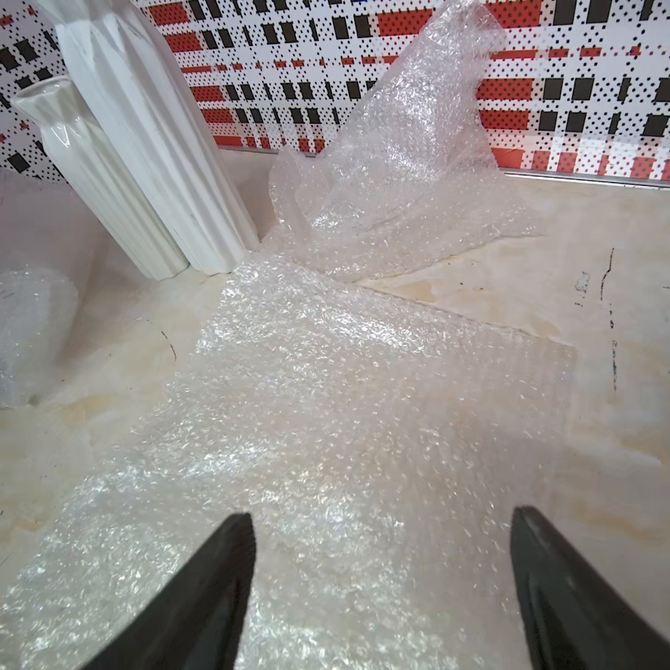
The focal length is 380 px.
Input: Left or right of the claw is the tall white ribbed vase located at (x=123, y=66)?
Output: Left.
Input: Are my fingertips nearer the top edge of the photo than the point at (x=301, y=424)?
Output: No.
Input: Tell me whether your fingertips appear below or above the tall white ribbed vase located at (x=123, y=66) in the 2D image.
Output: Below.
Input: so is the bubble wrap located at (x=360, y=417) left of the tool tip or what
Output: Yes.
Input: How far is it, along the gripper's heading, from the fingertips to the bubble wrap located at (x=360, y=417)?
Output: 16.6 cm.
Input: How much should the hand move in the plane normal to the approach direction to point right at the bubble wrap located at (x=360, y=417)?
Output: Left by 1.5 cm, down by 9.6 cm.
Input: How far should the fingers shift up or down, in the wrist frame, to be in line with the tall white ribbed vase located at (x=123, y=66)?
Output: Up by 12.7 cm.
